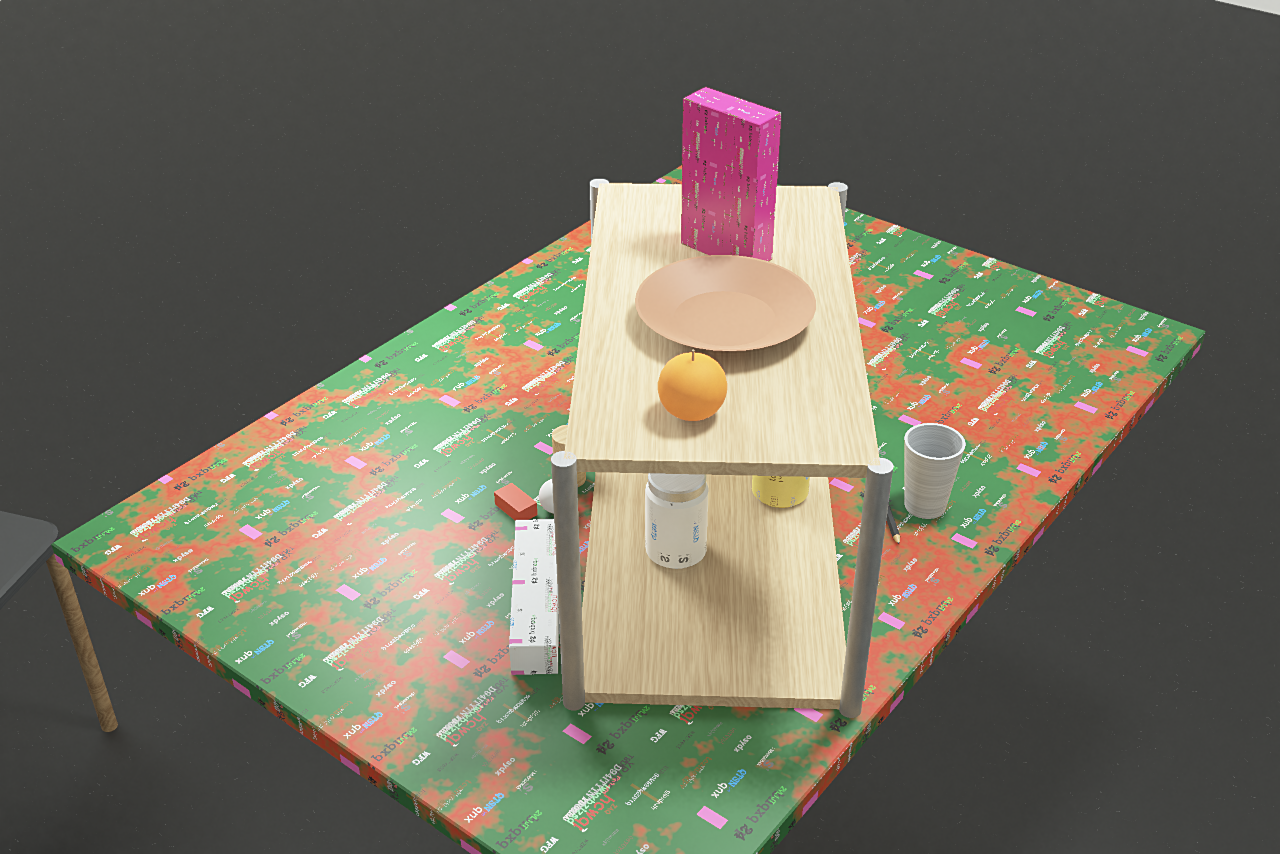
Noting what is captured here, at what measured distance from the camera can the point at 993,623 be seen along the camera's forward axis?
280.7 centimetres

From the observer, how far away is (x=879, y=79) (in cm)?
487.5

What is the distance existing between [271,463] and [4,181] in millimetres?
3041

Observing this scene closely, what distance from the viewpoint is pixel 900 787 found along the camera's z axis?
8.169 feet

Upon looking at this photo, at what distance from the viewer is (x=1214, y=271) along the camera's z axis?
3866mm

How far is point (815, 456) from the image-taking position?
1.248m

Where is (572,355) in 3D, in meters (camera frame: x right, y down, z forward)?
(-0.089, -0.095, 1.918)

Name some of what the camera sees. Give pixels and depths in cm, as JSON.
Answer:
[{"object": "cup", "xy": [931, 468], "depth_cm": 159.6}, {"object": "plate", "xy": [725, 302], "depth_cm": 144.0}]

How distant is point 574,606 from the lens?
1338 millimetres

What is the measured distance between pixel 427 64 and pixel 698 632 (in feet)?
12.704

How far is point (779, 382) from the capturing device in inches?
52.62

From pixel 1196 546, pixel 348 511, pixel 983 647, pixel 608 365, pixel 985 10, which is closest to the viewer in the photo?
pixel 608 365

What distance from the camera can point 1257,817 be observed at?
2.437m

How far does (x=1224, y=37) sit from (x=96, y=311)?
12.858 feet

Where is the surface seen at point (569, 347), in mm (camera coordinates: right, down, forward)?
(-94, -106, 1933)

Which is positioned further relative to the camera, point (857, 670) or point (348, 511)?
point (348, 511)

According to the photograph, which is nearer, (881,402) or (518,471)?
(518,471)

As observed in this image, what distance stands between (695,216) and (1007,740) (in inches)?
56.91
